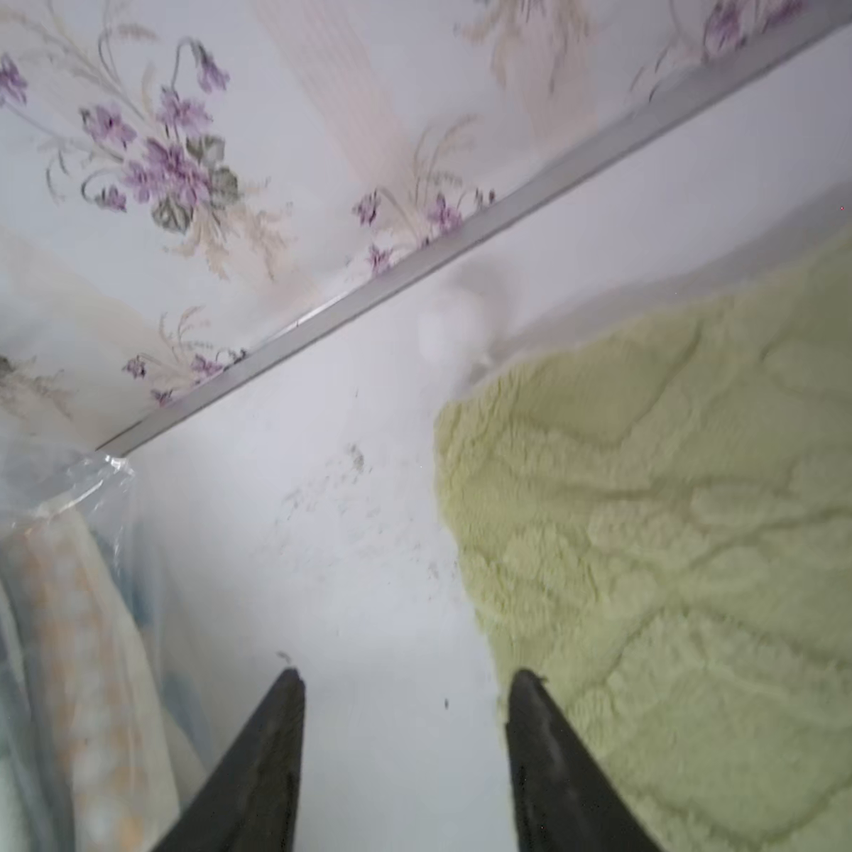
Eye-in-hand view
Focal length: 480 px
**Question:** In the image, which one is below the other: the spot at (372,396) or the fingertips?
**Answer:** The fingertips appear below the spot at (372,396) in the image.

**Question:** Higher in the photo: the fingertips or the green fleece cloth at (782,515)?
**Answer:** In the photo, the green fleece cloth at (782,515) appears higher than the fingertips.

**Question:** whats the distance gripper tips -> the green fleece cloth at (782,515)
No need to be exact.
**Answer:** I estimate 15 cm.

